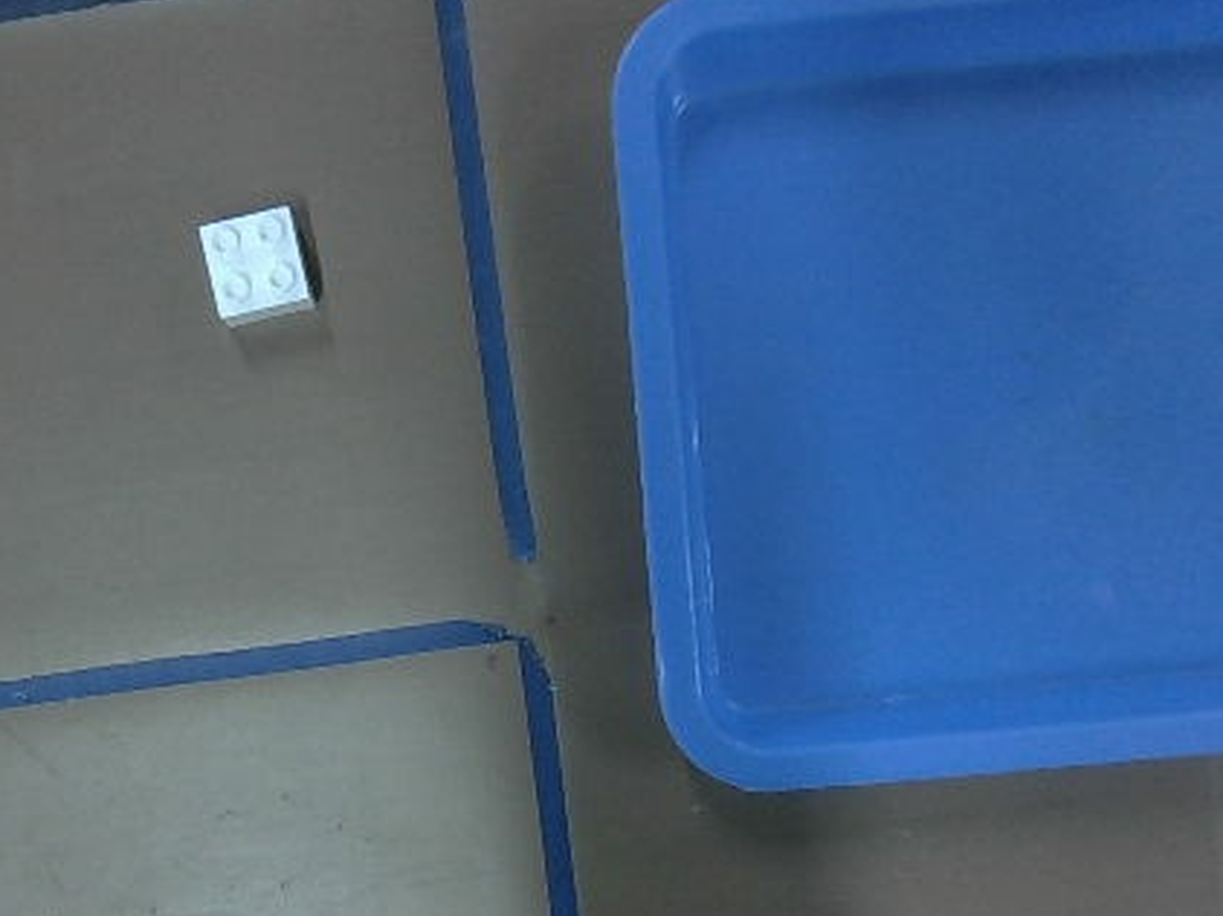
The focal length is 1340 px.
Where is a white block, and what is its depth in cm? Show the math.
Location: (250, 253)
Edge pixels: (243, 214), (268, 316)
Span in the image = √((268 - 243)² + (316 - 214)²) = 105 px
Real span ≈ 3.6 cm
Depth = focal length × real span / span in the image = 1340 × 3.6 / 105 = 45.9 cm
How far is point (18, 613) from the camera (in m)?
0.491
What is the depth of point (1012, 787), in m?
0.486
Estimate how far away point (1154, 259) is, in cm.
47.0
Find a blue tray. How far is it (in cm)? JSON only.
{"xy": [992, 239], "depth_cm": 47.1}
